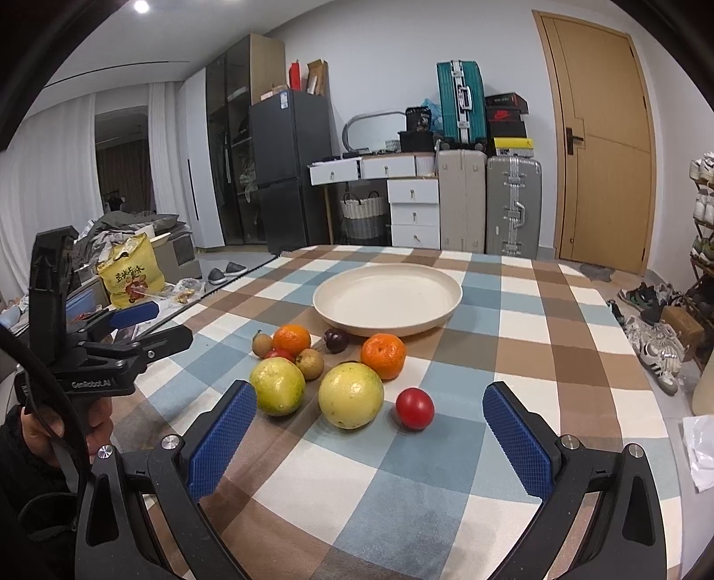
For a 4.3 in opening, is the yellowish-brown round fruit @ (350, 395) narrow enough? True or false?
True.
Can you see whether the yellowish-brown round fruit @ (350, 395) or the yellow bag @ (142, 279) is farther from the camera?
It's the yellow bag.
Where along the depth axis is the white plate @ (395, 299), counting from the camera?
It's about 0.465 m away.
